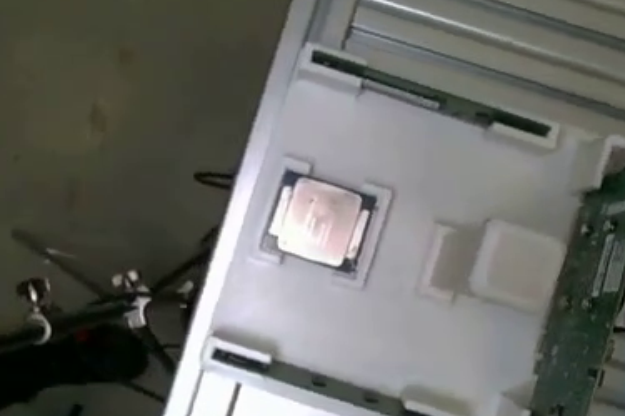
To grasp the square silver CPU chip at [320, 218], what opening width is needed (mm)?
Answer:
51 millimeters
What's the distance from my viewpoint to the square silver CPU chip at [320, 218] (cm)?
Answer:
35.5 centimeters
